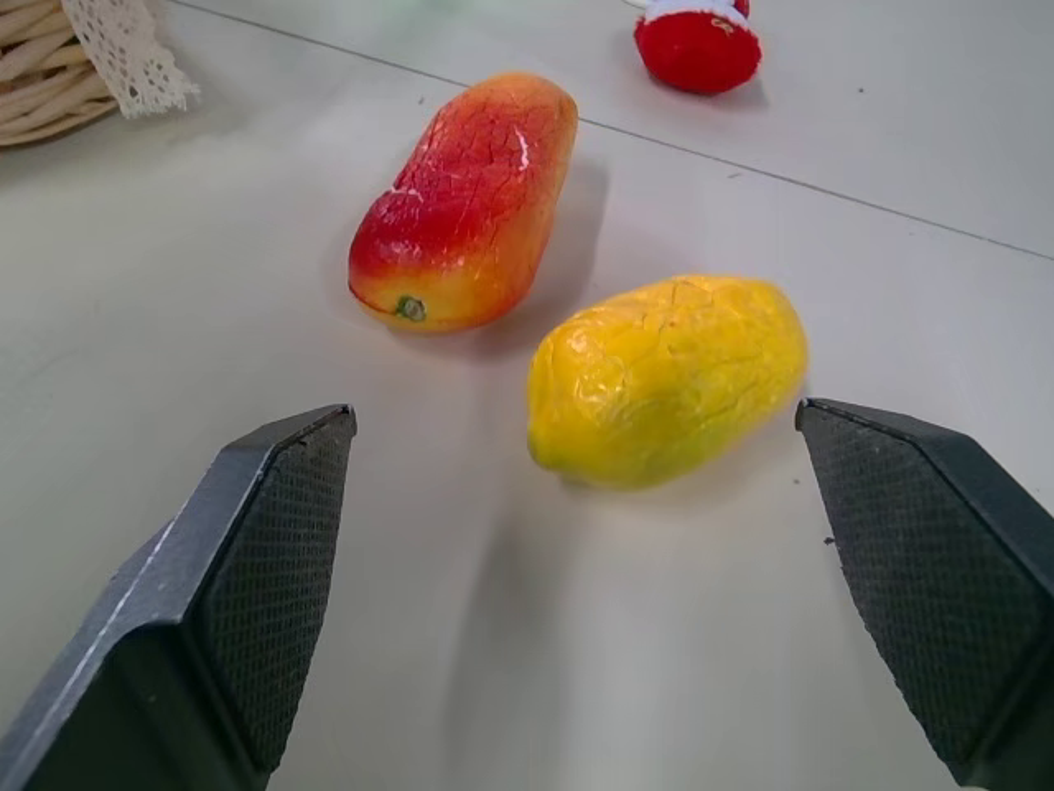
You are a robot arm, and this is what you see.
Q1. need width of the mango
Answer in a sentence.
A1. I'd estimate 4.9 cm.

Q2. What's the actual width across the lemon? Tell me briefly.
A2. Around 4.7 cm across.

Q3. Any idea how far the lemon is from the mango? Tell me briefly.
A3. approx 7.8 cm

